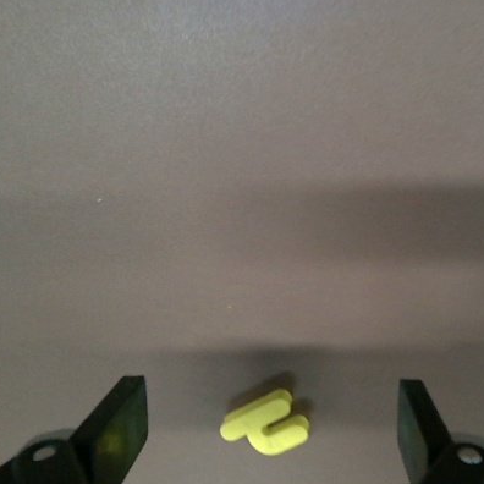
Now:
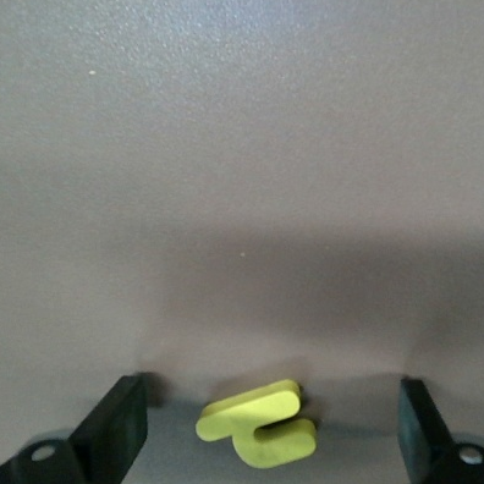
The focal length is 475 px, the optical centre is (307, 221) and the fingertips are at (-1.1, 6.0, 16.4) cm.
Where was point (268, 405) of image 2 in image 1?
[268, 410]
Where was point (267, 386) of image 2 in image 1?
[265, 395]
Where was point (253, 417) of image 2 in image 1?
[259, 420]
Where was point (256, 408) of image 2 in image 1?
[259, 414]
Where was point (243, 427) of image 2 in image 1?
[253, 427]
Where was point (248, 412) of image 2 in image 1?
[254, 417]
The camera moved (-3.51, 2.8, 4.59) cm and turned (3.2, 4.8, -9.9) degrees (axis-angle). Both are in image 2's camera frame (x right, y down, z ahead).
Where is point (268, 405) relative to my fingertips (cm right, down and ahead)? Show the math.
In image 1: (268, 410)
Lens distortion: small
Corrected for the turn = (268, 410) rotated by (-3.2, -4.8, 9.9) degrees = (191, 431)
Disparity in x = 191 - 268 = -77 px
Pixels from centre = 191 - 307 = -116 px
Depth = (focal length * move right - pixels from centre * move ahead) / disparity = (475 * (-3.51) - (-116) * 4.59) / (-77) = (-1667.25 - (-532.44)) / (-77) = -1134.81 / (-77) = 14.7 cm
Right of the camera = (x - centre x) * depth / focal length = (268 - 307) * 14.7 / 475 = -1.2 cm
Down from the camera = (y - centre y) * depth / focal length = (405 - 221) * 14.7 / 475 = 5.7 cm
From the fingertips = (right, down, depth) - fingertips = (-1.2, 5.7, 14.7) - (-1.1, 6.0, 16.4) = (-0.1, -0.3, -1.7) cm
Between the fingers? yes
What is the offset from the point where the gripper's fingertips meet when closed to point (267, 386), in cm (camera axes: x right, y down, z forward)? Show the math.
In image 1: (265, 395)
Lens distortion: small
Corrected for the turn = (265, 395) rotated by (-3.2, -4.8, 9.9) degrees = (190, 415)
Disparity in x = 190 - 267 = -77 px
Pixels from centre = 190 - 307 = -117 px
Depth = (focal length * move right - pixels from centre * move ahead) / disparity = (475 * (-3.51) - (-117) * 4.59) / (-77) = (-1667.25 - (-537.03)) / (-77) = -1130.22 / (-77) = 14.7 cm
Right of the camera = (x - centre x) * depth / focal length = (267 - 307) * 14.7 / 475 = -1.2 cm
Down from the camera = (y - centre y) * depth / focal length = (386 - 221) * 14.7 / 475 = 5.1 cm
From the fingertips = (right, down, depth) - fingertips = (-1.2, 5.1, 14.7) - (-1.1, 6.0, 16.4) = (-0.1, -0.9, -1.7) cm
Between the fingers? maybe
